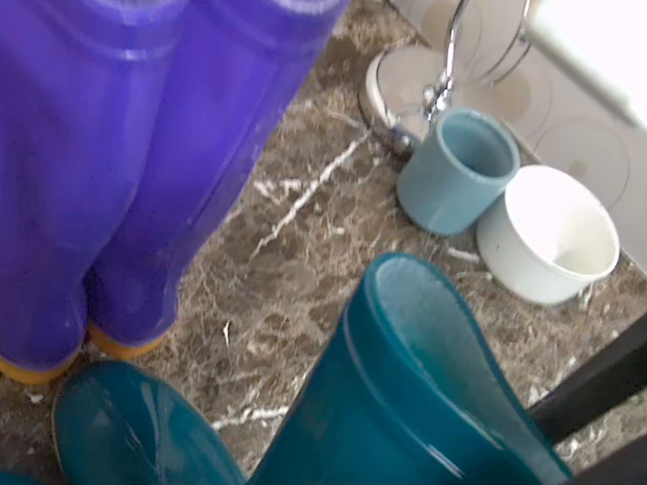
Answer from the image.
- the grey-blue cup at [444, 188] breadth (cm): 7.3
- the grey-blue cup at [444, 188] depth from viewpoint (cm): 49.7
